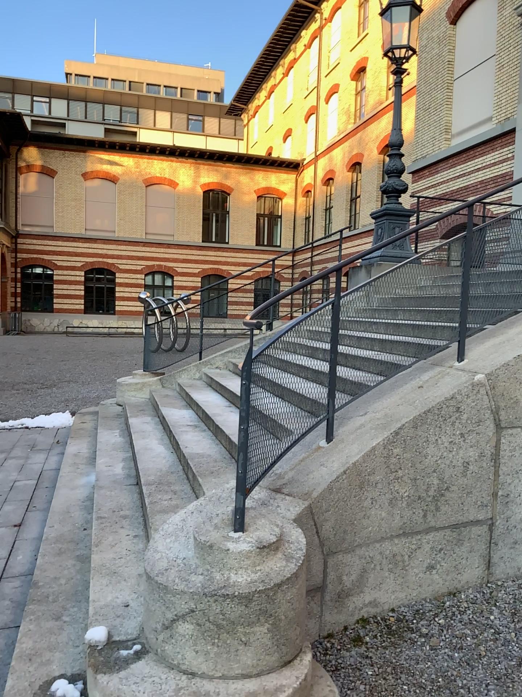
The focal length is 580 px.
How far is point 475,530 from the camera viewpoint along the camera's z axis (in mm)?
3441

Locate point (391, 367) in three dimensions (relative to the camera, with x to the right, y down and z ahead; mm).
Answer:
(798, 162, 3494)

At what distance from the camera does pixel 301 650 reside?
233cm

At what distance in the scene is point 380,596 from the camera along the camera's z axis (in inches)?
124

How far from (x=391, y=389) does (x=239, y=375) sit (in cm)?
129

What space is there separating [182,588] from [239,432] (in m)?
0.63

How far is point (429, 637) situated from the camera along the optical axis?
9.55ft

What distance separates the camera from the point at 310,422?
10.3 ft

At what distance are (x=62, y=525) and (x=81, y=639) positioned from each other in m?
1.75

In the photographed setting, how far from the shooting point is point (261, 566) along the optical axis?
2242 mm

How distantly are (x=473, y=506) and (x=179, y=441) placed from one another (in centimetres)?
229

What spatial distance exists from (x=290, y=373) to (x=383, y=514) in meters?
0.93

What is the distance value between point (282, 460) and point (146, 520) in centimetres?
105

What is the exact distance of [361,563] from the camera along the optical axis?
10.1ft

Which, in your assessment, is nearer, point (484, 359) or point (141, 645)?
point (141, 645)

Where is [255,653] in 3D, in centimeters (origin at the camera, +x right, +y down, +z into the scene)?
(-2, 118, 217)

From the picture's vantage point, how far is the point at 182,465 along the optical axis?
13.6 ft

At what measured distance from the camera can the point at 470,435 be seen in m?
3.38

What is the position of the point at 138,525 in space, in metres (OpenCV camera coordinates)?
(-0.74, 1.13, 3.53)
